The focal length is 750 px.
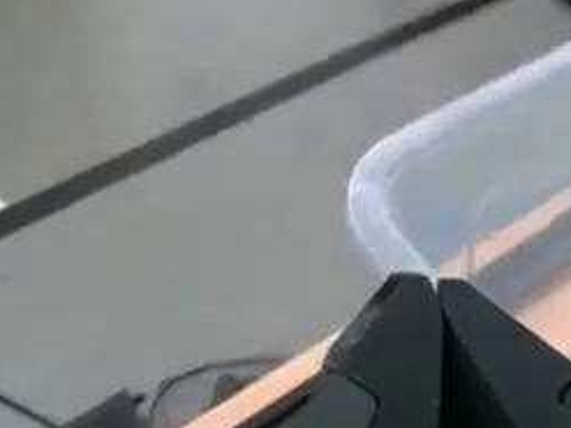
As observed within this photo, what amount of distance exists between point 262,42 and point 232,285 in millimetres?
712

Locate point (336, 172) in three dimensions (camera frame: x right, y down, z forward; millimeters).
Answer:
(110, -88, 1574)

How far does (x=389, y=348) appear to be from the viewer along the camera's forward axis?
0.08m

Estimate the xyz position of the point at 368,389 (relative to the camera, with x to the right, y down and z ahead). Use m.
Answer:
(0.008, 0.017, 0.072)

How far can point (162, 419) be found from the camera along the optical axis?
1274 mm

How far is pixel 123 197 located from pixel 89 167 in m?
0.13

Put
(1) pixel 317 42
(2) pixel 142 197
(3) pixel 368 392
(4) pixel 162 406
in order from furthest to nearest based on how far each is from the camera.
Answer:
(1) pixel 317 42 → (2) pixel 142 197 → (4) pixel 162 406 → (3) pixel 368 392

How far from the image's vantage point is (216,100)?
1.75 m

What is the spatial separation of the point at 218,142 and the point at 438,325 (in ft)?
5.21

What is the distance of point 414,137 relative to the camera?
0.26 m

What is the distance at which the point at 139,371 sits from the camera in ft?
4.37

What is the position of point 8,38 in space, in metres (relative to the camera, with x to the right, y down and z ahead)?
(-0.691, -0.443, 1.954)

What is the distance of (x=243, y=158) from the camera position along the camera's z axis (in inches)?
63.82

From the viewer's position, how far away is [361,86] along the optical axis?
1.73 m

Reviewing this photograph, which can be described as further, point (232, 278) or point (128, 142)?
point (128, 142)

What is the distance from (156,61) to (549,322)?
63.21 inches

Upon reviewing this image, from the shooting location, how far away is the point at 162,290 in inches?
56.37

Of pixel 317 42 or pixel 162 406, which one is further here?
pixel 317 42

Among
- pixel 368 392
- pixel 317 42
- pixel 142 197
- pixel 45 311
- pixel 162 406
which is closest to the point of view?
pixel 368 392

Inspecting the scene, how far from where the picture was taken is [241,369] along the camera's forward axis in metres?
1.31

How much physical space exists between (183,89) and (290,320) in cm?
68.4

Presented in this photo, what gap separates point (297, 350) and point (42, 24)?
1.17m

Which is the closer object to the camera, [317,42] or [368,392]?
[368,392]
